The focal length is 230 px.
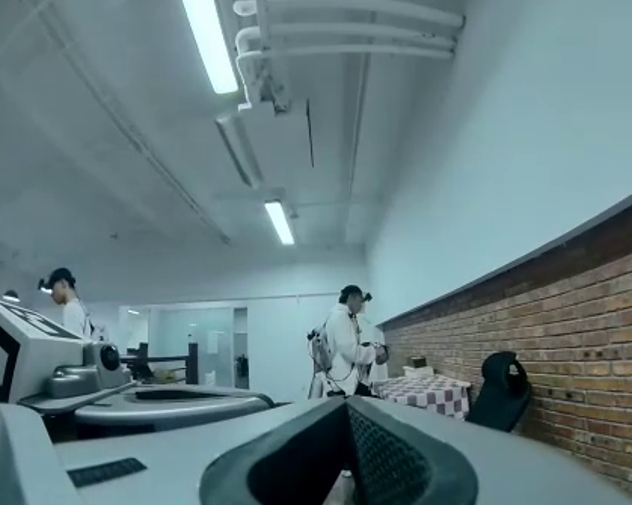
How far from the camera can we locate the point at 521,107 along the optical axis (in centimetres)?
67.2

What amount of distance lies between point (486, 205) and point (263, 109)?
5.372 feet

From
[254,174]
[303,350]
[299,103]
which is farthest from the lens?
[303,350]

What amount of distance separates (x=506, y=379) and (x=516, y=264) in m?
0.544

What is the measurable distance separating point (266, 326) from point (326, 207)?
2453mm

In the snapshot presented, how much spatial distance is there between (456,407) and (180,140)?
3.625 meters

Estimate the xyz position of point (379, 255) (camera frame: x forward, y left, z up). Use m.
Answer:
(3.415, -0.972, -0.035)

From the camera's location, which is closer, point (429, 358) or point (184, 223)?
point (429, 358)

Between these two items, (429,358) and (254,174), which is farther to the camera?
(254,174)

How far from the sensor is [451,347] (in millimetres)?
1528

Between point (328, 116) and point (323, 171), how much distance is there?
0.772 m

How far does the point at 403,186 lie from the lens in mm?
2240

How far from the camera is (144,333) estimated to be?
173.26 inches

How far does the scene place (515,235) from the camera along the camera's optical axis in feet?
2.608

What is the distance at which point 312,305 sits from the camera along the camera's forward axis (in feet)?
13.952

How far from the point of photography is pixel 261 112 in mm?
1634

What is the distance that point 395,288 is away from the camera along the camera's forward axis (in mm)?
2643

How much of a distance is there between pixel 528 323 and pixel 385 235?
7.668ft

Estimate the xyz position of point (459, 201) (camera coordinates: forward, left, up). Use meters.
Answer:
(1.254, -0.880, 0.346)

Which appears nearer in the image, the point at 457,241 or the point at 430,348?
the point at 457,241

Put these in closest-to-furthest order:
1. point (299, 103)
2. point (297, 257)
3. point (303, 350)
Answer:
point (299, 103), point (303, 350), point (297, 257)

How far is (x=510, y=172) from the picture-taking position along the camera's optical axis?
2.623 feet

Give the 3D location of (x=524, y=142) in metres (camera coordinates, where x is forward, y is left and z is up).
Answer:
(0.694, -0.846, 0.504)
